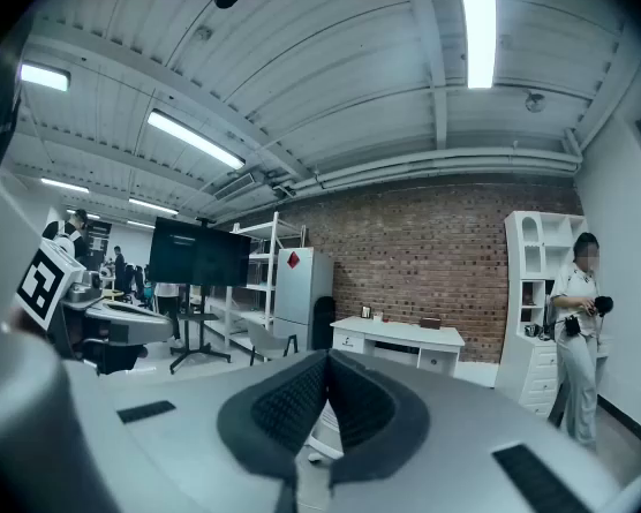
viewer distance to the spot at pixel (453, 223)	162 cm.
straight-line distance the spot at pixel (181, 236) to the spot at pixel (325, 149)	206 cm.
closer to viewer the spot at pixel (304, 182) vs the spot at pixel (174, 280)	The spot at pixel (174, 280).
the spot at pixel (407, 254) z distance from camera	186 cm.
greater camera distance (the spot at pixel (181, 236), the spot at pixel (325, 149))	The spot at pixel (325, 149).
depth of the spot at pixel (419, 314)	168 cm.
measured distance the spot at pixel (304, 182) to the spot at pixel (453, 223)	191 cm.
